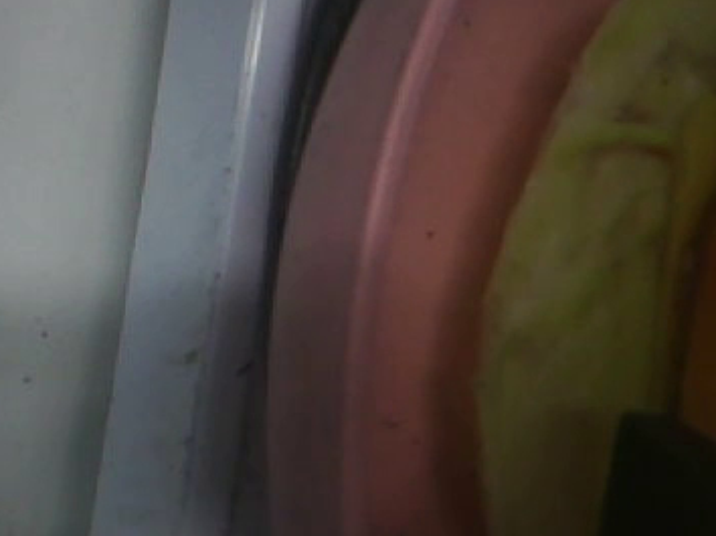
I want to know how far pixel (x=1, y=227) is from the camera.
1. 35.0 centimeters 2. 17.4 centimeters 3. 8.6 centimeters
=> 2
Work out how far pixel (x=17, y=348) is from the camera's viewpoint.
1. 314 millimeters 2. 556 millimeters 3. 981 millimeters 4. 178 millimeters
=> 4
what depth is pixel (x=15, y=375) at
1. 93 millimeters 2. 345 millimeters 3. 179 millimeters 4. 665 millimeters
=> 3
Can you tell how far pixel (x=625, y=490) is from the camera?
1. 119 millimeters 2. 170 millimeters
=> 1
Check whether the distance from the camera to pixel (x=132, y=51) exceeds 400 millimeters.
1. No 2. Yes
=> 1
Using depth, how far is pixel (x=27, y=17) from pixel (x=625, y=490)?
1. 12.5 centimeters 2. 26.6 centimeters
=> 1
